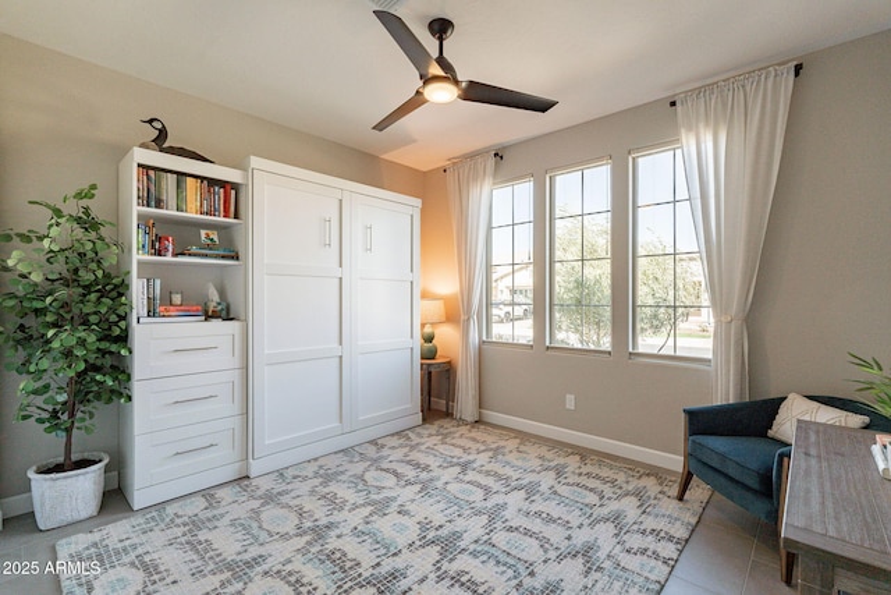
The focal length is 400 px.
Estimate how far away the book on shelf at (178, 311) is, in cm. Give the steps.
Edge pixels: (158, 311), (203, 310)
Physical size: about 30.3 cm
Size in pixels = sqrt((203 - 158)^2 + (311 - 310)^2) = 45 px
Depth = focal length * physical size / size in pixels = 400 * 30.3 / 45 = 269.3 cm
